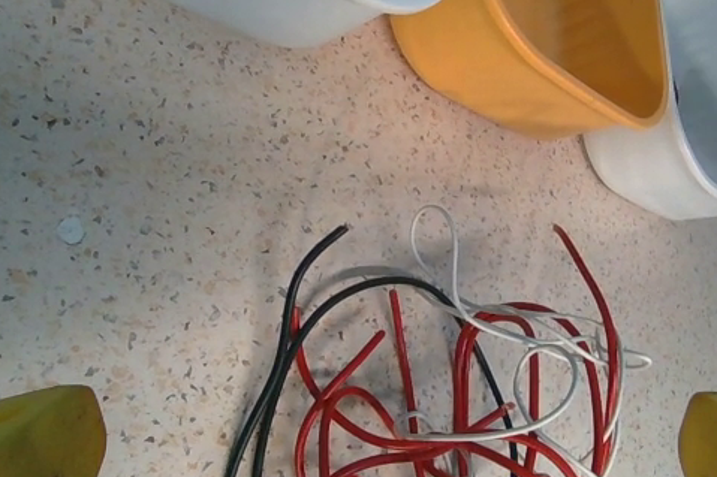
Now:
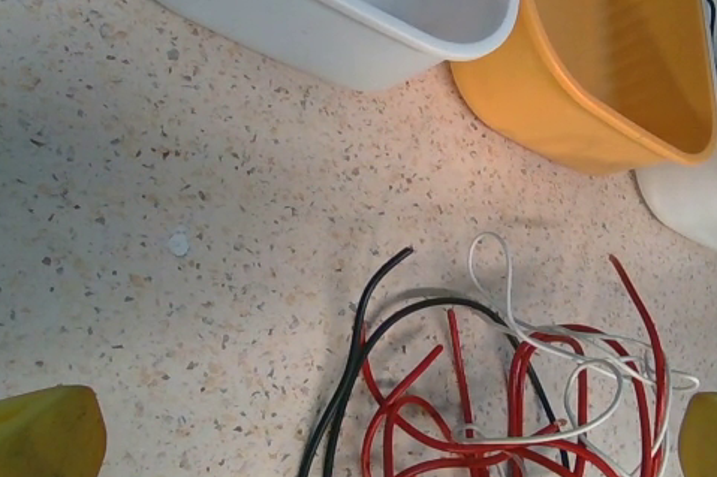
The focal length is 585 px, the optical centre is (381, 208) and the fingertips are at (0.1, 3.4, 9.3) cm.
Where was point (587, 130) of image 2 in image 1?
[536, 92]
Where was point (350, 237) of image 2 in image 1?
[279, 214]
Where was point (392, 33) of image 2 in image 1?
out of view
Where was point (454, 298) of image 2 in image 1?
[395, 277]
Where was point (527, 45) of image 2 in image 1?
out of view
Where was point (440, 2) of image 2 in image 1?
out of view
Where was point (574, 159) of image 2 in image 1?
[522, 123]
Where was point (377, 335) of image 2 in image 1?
[312, 322]
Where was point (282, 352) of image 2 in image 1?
[201, 348]
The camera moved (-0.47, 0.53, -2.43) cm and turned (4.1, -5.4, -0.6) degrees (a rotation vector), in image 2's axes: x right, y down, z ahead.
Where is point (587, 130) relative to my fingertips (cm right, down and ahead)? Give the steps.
Same point in image 1: (536, 92)
Lens distortion: small, but the parallax is too slight for a reliable depth
Depth by eye ≈ 27.5 cm
Right of the camera = (x − centre x) × depth ÷ focal length = (587 − 381) × 27.5 ÷ 585 = 9.7 cm
Down from the camera = (y − centre y) × depth ÷ focal length = (130 − 208) × 27.5 ÷ 585 = -3.7 cm
From the fingertips = (right, down, depth) − fingertips = (9.7, -3.7, 27.5) − (0.1, 3.4, 9.3) = (9.6, -7.1, 18.2) cm
If I closed now, would that point be between the fingertips? no
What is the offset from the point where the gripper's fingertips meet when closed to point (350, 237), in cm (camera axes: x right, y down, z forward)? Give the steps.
Same point in image 1: (279, 214)
Lens distortion: small
With the camera's turn undone = (279, 214) rotated by (-4.1, 5.4, 0.6) degrees = (335, 255)
Shift in y = 255 − 237 = 18 px
Pixels from centre = 255 − 208 = 47 px
Depth = (focal length × move down − pixels from centre × move ahead) ÷ shift = (585 × 0.53 − 47 × (-2.43)) ÷ 18 = (310.05 − (-114.21)) ÷ 18 = 424.26 ÷ 18 = 23.6 cm
Right of the camera = (x − centre x) × depth ÷ focal length = (350 − 381) × 23.6 ÷ 585 = -1.3 cm
Down from the camera = (y − centre y) × depth ÷ focal length = (237 − 208) × 23.6 ÷ 585 = 1.2 cm
From the fingertips = (right, down, depth) − fingertips = (-1.3, 1.2, 23.6) − (0.1, 3.4, 9.3) = (-1.4, -2.2, 14.3) cm
If I closed now, would that point be between the fingertips? no
